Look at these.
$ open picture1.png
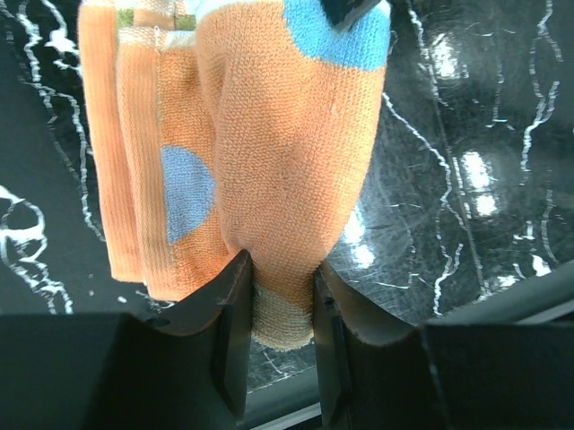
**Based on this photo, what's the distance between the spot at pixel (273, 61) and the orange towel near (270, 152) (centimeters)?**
Looks like 2.9 cm.

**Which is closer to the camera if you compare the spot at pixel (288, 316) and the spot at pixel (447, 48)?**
The nearer one is the spot at pixel (288, 316).

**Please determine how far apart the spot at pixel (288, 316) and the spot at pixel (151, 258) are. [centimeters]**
They're about 6.5 cm apart.

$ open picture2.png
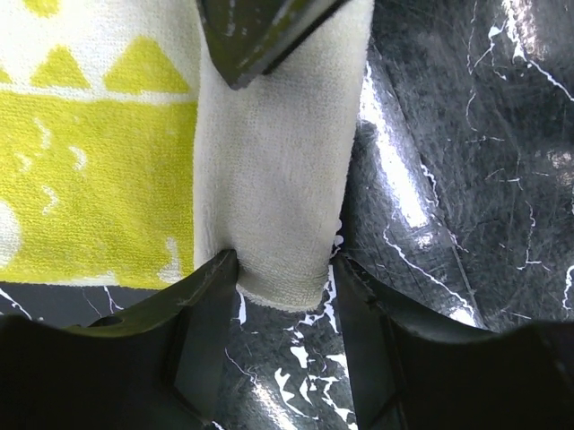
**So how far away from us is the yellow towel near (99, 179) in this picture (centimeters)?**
Close to 13.5 cm.

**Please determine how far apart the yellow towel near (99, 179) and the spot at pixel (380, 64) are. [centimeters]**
roughly 11.5 cm

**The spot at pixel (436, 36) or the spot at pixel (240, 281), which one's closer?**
The spot at pixel (436, 36) is closest.

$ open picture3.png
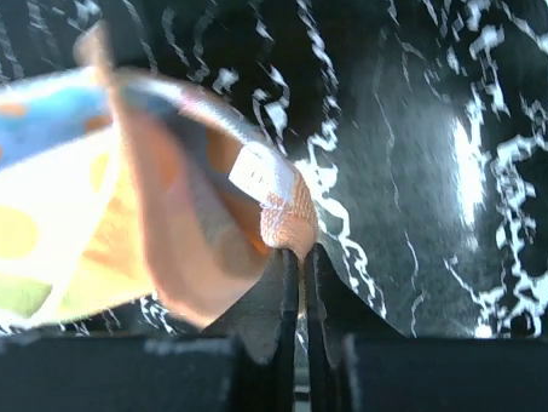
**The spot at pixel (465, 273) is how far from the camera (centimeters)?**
About 36.7 cm.

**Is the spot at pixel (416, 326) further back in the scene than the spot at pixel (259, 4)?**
Yes.

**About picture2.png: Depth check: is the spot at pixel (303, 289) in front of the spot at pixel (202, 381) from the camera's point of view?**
No.

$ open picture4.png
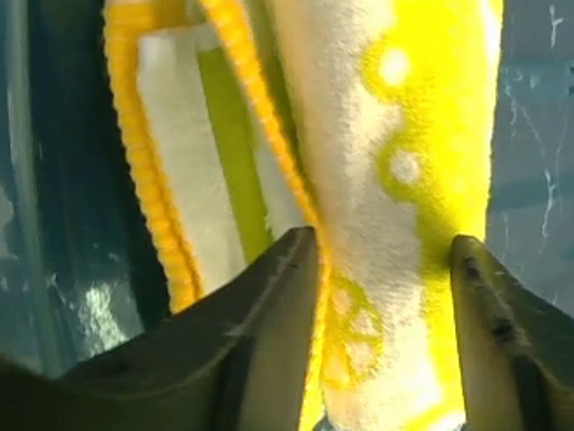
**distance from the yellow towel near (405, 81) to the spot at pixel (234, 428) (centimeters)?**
Just about 8.3 cm.

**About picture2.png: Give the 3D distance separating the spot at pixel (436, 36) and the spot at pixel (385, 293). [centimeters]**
Close to 9.2 cm.

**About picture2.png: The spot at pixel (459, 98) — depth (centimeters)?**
It's 12.8 cm away.

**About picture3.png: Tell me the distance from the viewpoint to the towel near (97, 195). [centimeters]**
Roughly 32.5 cm from the viewpoint.

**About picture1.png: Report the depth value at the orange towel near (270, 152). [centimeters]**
I'd estimate 11.7 cm.

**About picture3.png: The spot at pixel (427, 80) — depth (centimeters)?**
Its depth is about 31.4 cm.

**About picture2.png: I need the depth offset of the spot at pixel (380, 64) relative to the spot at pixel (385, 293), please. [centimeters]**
Roughly 2.7 cm.

